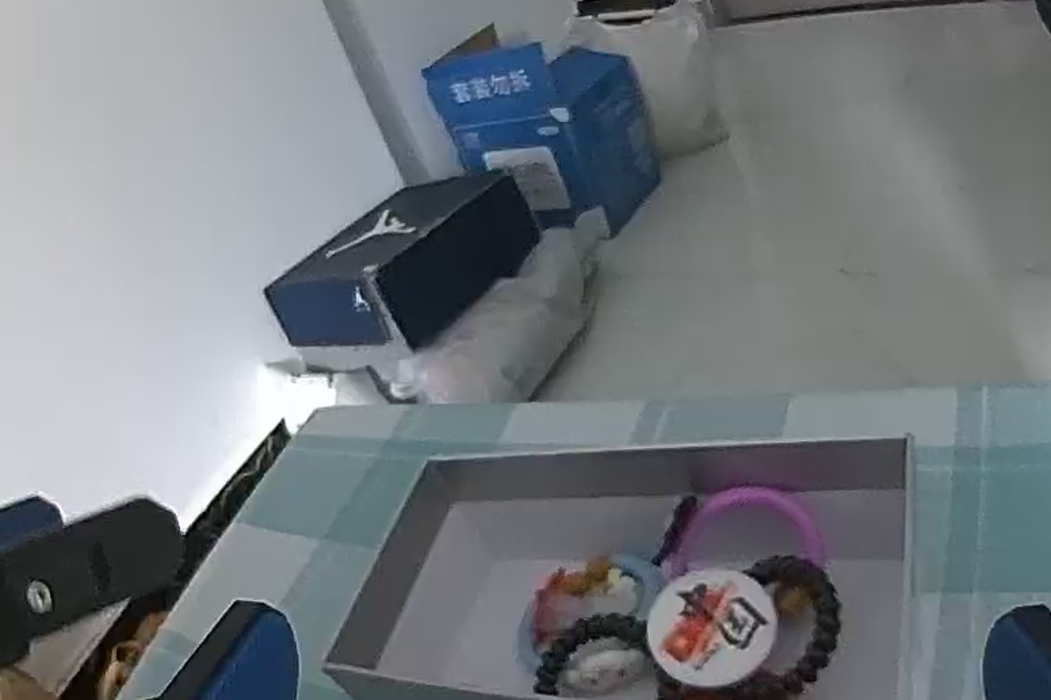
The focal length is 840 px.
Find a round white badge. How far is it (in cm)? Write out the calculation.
Location: (715, 623)
Edges: (652, 657), (770, 598)
Size in pixels = √((770 − 652)² + (657 − 598)²) = 132 px
True size ≈ 4.2 cm
Depth = focal length × true size ÷ size in pixels = 840 × 4.2 ÷ 132 = 26.7 cm
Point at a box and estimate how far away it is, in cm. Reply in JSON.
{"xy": [421, 654], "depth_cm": 28.9}
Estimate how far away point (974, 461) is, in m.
0.307
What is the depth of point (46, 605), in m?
0.116
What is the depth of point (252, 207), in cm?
112.7
